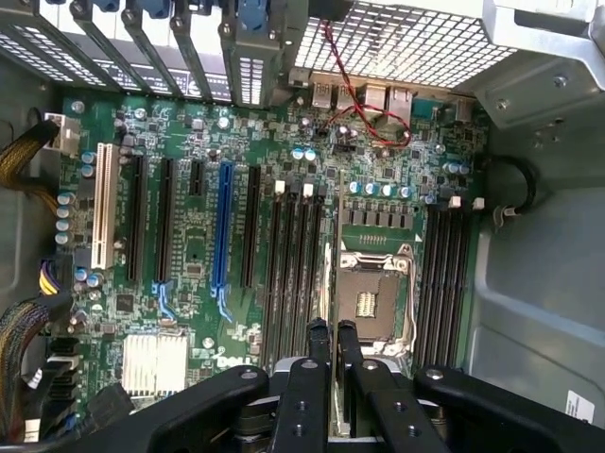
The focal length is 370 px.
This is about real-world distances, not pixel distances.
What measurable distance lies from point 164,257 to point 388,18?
20.1 cm

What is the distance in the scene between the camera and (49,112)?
0.818 ft

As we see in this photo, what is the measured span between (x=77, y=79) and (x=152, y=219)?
10.2 cm

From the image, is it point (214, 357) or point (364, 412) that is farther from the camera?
point (214, 357)

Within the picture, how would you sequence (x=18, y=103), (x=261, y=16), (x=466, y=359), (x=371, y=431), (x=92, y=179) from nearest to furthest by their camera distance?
1. (x=371, y=431)
2. (x=261, y=16)
3. (x=18, y=103)
4. (x=92, y=179)
5. (x=466, y=359)

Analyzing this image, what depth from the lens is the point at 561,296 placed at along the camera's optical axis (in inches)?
8.61

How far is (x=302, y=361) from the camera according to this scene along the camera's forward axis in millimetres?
116

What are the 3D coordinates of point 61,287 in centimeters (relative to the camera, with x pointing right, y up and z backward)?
(-14.6, -3.4, -22.4)

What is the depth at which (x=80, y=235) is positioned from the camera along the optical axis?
0.857 ft

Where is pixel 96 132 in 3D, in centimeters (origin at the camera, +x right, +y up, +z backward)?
(-14.3, 6.9, -25.8)

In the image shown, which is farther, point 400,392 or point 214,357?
point 214,357

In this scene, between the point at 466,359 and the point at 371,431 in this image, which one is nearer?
the point at 371,431

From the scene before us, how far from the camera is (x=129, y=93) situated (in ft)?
0.855

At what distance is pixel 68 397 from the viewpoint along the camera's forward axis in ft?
0.859

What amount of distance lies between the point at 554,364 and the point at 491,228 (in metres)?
0.112

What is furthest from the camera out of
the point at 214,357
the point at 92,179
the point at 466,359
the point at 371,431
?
the point at 466,359

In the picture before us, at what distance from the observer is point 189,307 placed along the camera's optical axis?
27.7 cm

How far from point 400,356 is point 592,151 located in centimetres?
19.1

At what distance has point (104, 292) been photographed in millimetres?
267

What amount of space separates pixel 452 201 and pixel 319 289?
0.121 metres

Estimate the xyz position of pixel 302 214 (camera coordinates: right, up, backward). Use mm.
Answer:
(1, 12, -279)

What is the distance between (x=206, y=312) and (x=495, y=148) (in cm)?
25.8

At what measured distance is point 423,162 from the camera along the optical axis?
29.5cm
